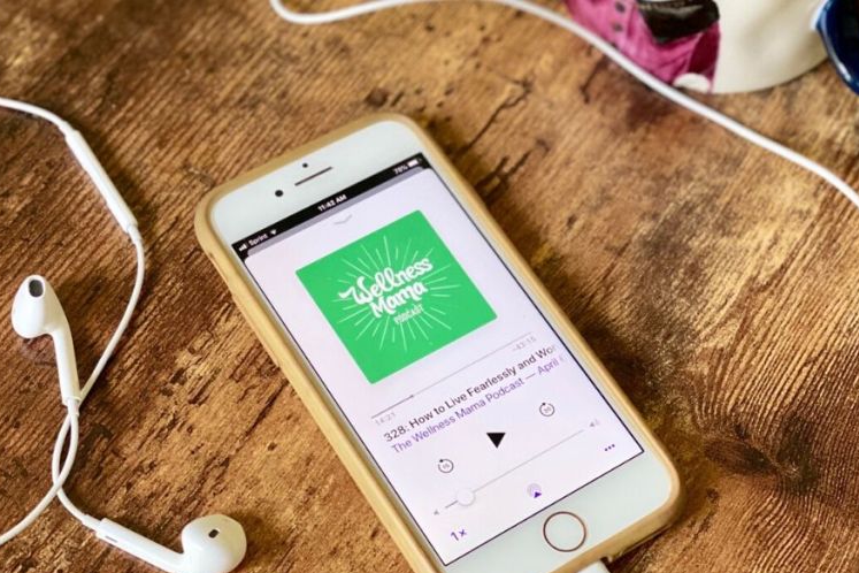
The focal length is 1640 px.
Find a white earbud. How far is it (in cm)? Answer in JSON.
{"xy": [197, 541], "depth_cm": 40.6}
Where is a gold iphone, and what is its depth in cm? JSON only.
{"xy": [436, 366], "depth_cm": 42.6}
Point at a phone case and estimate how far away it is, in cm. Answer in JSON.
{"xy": [344, 432], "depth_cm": 41.5}
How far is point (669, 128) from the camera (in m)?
0.471
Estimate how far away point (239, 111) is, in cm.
47.2
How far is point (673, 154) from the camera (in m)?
0.467
